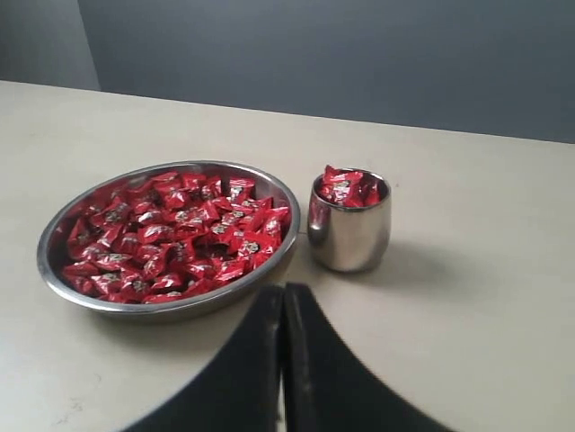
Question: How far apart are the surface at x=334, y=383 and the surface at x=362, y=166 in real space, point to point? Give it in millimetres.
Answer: 505 mm

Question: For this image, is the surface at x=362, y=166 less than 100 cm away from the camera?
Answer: yes

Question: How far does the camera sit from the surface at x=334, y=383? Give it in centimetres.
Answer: 7 cm

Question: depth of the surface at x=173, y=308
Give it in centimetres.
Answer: 32 cm

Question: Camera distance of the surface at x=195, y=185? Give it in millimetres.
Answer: 491 mm

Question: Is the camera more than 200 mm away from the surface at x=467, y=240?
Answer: yes

